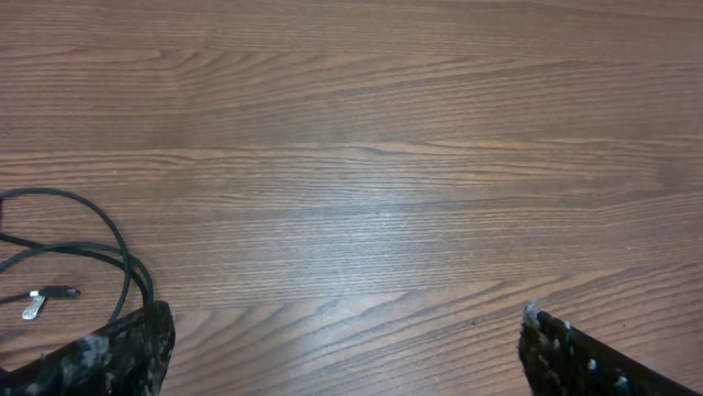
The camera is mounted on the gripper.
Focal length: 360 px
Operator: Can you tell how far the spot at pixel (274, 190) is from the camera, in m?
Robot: Depth: 0.363 metres.
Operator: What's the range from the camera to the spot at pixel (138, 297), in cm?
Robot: Estimated at 31.2 centimetres.
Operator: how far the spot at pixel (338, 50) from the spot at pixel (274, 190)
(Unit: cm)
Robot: It comes to 19.6 centimetres.
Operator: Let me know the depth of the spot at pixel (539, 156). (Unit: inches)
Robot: Around 16.9 inches.
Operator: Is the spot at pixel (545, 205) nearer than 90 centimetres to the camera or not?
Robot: yes
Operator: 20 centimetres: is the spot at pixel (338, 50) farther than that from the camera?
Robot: yes
